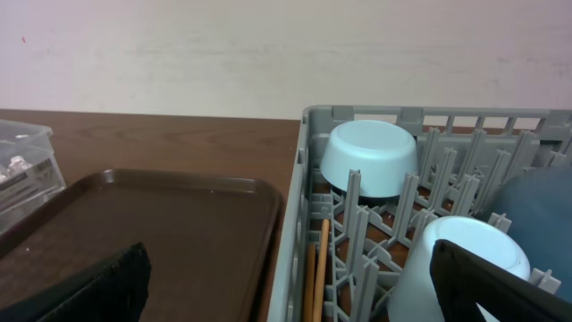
<question>how far in front of the tool tip is the brown serving tray located at (199, 217), along the approach</question>
<answer>about 22.9 centimetres</answer>
<question>Relative to where the hand is now, is the brown serving tray located at (199, 217) left or right?</question>
<answer>left</answer>
